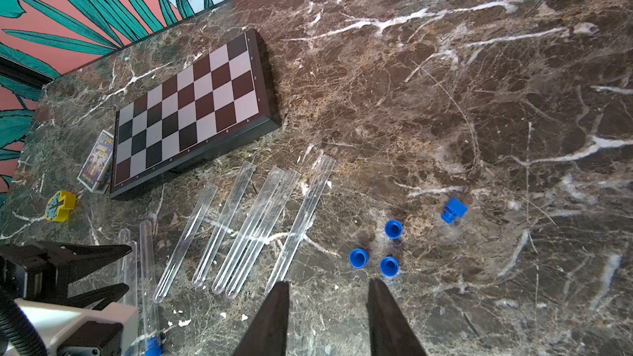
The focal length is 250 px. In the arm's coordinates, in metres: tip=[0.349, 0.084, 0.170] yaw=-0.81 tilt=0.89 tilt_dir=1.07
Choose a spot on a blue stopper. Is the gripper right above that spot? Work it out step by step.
Blue stopper: at (390, 264)
Spot straight below the gripper: (385, 270)
Error right in the image ≈ 0.006 m
Error up in the image ≈ 0.005 m
Image right, in the arm's axes = (cos(yaw), sin(yaw)) = (cos(-0.81), sin(-0.81)) = (0.689, -0.724)
Image up, in the arm's axes = (-sin(yaw), cos(yaw)) = (0.724, 0.689)
Move = error right × image right + error up × image up = 0.006 × (0.689, -0.724) + 0.005 × (0.724, 0.689) = (0.008, -0.001) m
New position = tip + move = (0.349, 0.084) + (0.008, -0.001) = (0.357, 0.083) m
Distance to move = √(0.008² + (-0.001)²) = 0.008 m
Lined up (within 0.02 m)? 0.008 < 0.02, so yes
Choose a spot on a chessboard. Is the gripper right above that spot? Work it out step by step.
Chessboard: at (208, 110)
Spot straight below the gripper: (385, 270)
Error right in the image ≈ -0.215 m
Error up in the image ≈ 0.181 m
Image right, in the arm's axes = (cos(yaw), sin(yaw)) = (cos(-0.81), sin(-0.81)) = (0.689, -0.724)
Image up, in the arm's axes = (-sin(yaw), cos(yaw)) = (0.724, 0.689)
Move = error right × image right + error up × image up = -0.215 × (0.689, -0.724) + 0.181 × (0.724, 0.689) = (-0.017, 0.280) m
New position = tip + move = (0.349, 0.084) + (-0.017, 0.280) = (0.332, 0.364) m
Distance to move = √((-0.017)² + 0.280²) = 0.281 m
Lined up (within 0.02 m)? 0.281 ≥ 0.02, so no
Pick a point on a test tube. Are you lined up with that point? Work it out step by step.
Test tube: at (208, 192)
Spot straight below the gripper: (385, 270)
Error right in the image ≈ -0.228 m
Error up in the image ≈ 0.086 m
Image right, in the arm's axes = (cos(yaw), sin(yaw)) = (cos(-0.81), sin(-0.81)) = (0.689, -0.724)
Image up, in the arm's axes = (-sin(yaw), cos(yaw)) = (0.724, 0.689)
Move = error right × image right + error up × image up = -0.228 × (0.689, -0.724) + 0.086 × (0.724, 0.689) = (-0.095, 0.224) m
New position = tip + move = (0.349, 0.084) + (-0.095, 0.224) = (0.254, 0.308) m
Distance to move = √((-0.095)² + 0.224²) = 0.243 m
Lined up (within 0.02 m)? 0.243 ≥ 0.02, so no
